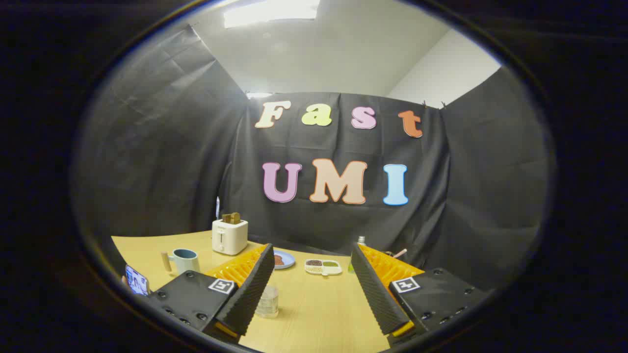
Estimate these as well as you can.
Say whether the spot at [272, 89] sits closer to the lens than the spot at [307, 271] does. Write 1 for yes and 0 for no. 0
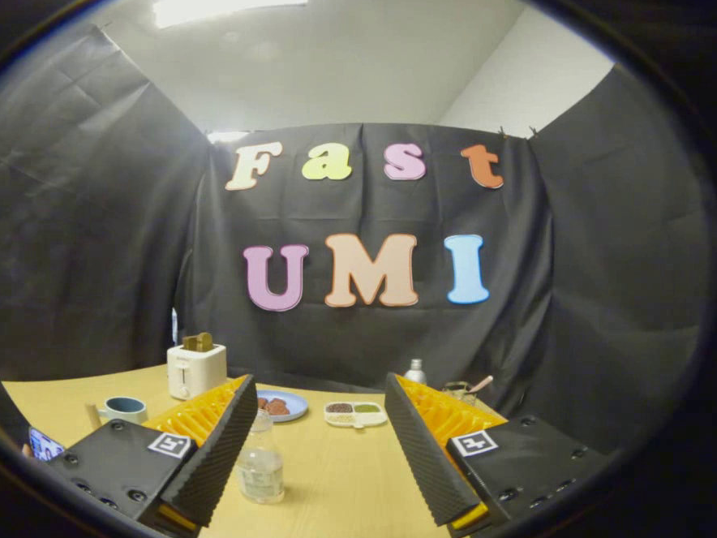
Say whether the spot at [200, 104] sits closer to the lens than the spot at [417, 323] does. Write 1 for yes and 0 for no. 0
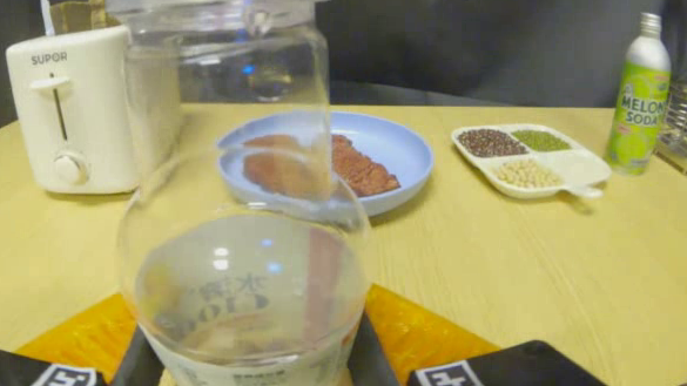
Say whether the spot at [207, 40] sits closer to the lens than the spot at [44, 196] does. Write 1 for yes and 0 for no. 1
